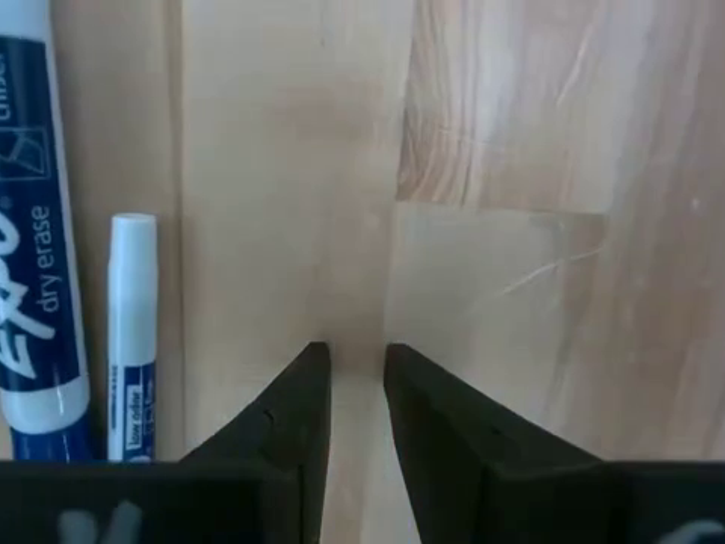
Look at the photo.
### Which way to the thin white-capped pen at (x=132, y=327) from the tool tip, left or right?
left

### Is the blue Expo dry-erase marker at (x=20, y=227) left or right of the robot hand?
left

